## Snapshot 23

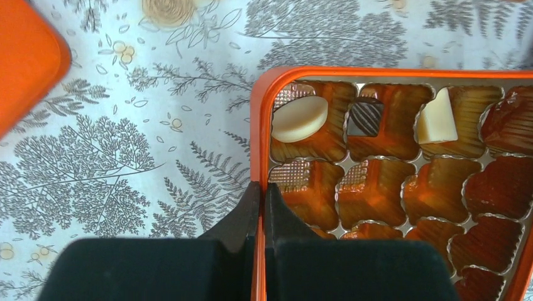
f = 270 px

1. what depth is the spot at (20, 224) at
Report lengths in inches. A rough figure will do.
9in
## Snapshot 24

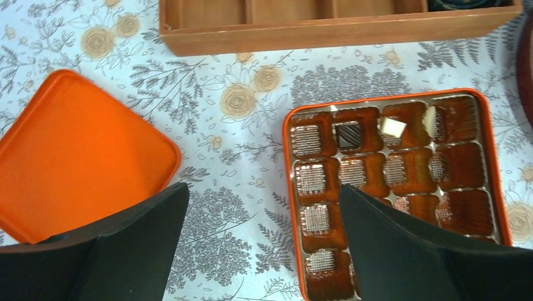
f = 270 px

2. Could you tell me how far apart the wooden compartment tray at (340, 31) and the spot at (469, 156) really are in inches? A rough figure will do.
7in
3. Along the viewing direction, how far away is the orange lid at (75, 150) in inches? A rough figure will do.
12in
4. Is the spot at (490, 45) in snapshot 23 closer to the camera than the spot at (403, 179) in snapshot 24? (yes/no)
Yes
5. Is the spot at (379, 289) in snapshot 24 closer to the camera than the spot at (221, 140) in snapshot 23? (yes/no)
Yes
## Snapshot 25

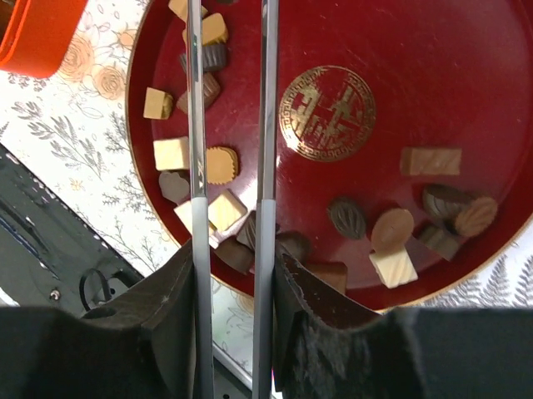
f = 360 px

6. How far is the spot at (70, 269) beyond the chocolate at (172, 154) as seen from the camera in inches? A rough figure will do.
2in
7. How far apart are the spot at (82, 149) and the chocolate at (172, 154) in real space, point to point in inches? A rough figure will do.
4in
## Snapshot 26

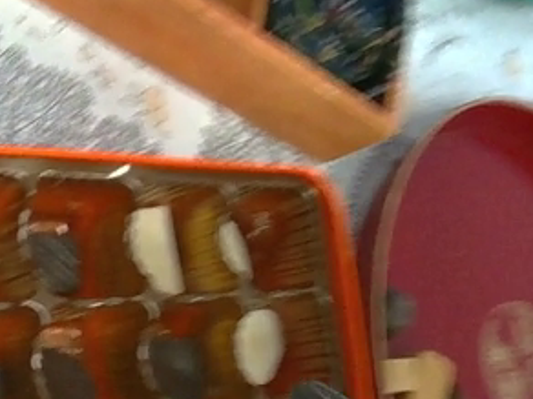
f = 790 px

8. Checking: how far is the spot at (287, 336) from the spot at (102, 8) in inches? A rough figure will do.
6in
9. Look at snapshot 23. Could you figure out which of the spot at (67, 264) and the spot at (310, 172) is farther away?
The spot at (310, 172)
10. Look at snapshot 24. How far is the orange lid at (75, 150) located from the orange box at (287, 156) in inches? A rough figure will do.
10in
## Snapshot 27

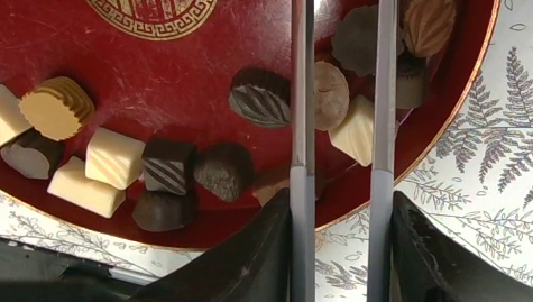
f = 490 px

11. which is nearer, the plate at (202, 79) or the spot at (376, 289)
The spot at (376, 289)
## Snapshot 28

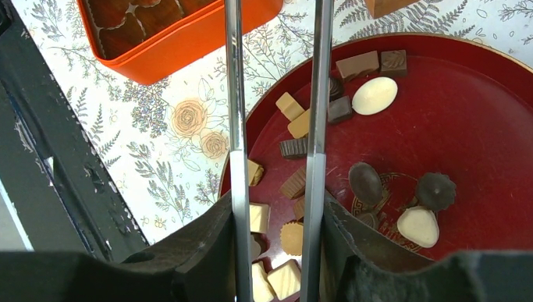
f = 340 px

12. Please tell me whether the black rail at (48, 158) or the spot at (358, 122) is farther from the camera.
The black rail at (48, 158)
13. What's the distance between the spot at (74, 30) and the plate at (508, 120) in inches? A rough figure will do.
18in
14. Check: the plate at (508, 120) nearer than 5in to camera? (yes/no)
No
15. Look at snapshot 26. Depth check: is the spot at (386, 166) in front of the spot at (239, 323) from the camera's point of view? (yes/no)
No
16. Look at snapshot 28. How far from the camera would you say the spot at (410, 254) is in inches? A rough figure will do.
3in
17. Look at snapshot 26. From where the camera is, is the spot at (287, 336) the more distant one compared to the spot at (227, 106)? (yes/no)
No
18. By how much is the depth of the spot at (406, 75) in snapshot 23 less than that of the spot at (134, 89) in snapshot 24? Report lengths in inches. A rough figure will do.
7in
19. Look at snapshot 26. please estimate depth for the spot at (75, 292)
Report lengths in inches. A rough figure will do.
11in
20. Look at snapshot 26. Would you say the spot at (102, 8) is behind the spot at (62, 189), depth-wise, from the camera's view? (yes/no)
Yes
